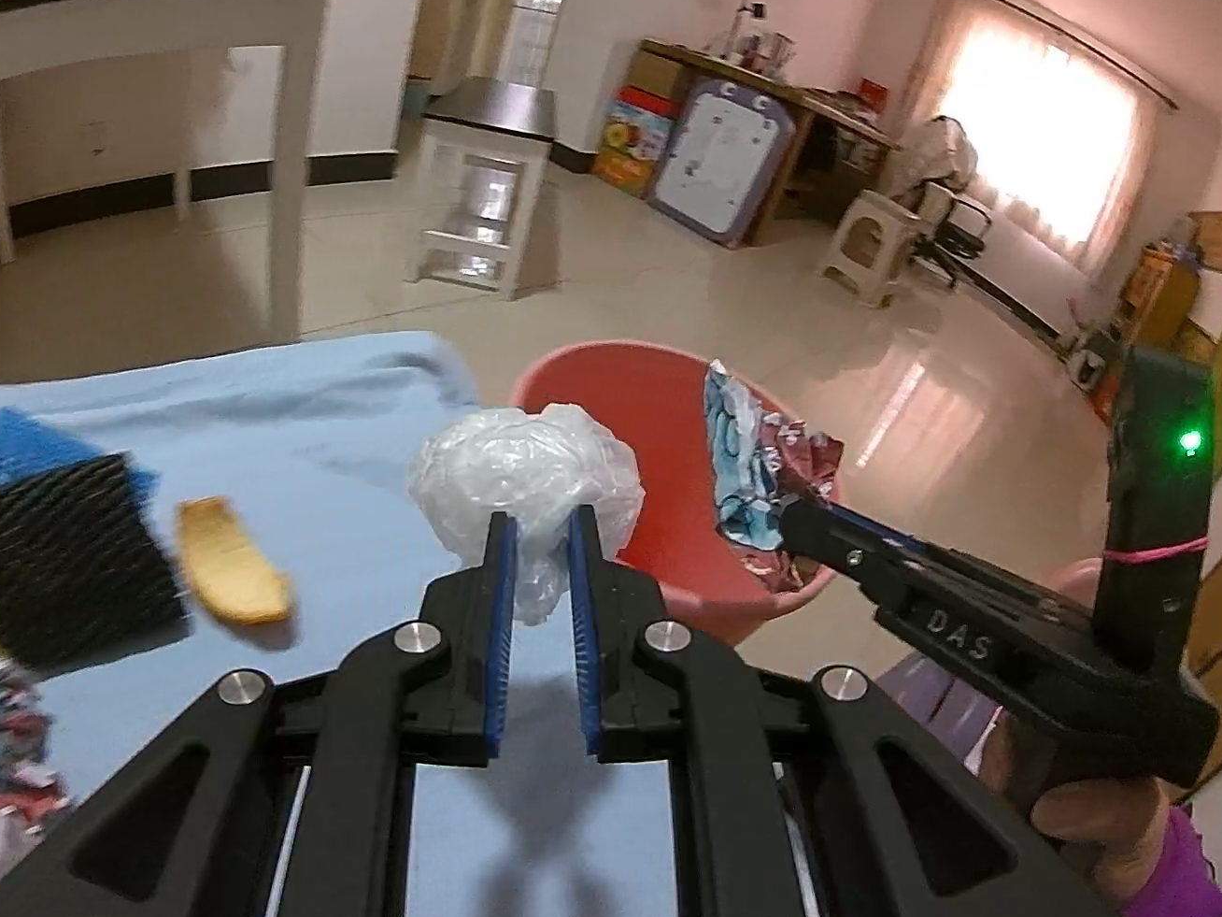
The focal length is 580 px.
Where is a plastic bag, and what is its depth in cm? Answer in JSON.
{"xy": [510, 461], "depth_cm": 12.9}
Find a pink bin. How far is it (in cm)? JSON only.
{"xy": [645, 393], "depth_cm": 42.0}
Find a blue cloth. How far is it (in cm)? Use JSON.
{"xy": [541, 861], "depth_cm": 15.5}
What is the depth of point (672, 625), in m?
0.082
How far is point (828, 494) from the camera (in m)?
0.198
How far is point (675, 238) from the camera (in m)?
2.264
